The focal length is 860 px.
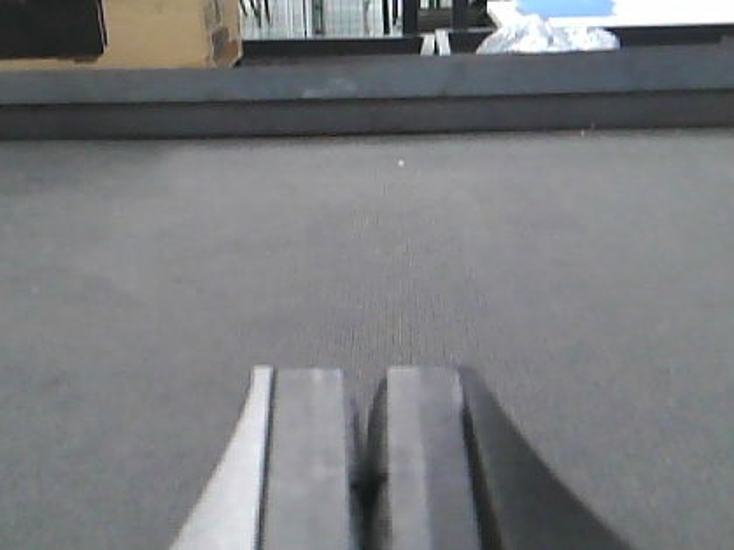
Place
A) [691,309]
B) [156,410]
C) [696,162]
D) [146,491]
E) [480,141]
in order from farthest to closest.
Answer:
[480,141] > [696,162] > [691,309] > [156,410] > [146,491]

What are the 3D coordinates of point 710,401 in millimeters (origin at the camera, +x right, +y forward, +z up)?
(164, 427, -60)

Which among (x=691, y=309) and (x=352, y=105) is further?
(x=352, y=105)

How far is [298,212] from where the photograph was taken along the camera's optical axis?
2.287 feet

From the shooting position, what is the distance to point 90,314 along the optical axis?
0.541 m

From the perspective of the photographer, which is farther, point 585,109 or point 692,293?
point 585,109

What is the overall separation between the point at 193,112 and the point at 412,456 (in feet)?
2.794

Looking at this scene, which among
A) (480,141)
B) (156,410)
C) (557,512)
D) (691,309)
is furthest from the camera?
(480,141)

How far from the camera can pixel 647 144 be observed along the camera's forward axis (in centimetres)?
83.4

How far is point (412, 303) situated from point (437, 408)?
431 mm

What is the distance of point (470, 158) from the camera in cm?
81.7

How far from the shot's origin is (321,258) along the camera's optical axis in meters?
0.610

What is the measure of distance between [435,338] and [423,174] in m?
0.308

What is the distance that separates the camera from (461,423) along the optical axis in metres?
0.107

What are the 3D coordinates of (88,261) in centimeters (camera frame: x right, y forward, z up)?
(-19.8, 61.9, 1.0)

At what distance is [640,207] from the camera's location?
0.678 m

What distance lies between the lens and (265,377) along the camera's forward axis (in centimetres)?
11.0

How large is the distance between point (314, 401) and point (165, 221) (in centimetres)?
60.4

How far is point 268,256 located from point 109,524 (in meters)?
0.279

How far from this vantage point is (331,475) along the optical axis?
9.8 centimetres

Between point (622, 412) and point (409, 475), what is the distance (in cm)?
34.6

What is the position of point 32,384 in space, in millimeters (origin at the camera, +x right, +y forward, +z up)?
(-177, 469, -58)
